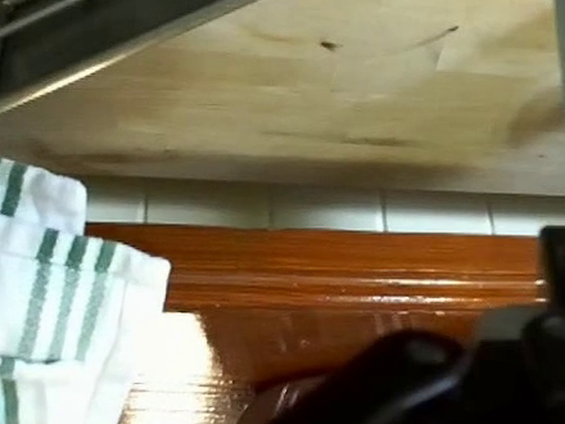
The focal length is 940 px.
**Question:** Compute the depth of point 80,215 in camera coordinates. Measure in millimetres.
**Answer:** Its depth is about 419 mm.

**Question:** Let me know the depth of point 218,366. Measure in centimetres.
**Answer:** The depth is 48.5 cm.

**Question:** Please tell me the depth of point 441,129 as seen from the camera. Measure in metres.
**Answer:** I'd estimate 0.577 m.

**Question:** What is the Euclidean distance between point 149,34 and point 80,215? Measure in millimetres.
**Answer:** My estimate is 103 mm.

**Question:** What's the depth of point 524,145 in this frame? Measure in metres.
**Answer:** I'd say 0.591 m.

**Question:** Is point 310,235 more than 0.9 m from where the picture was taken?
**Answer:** No

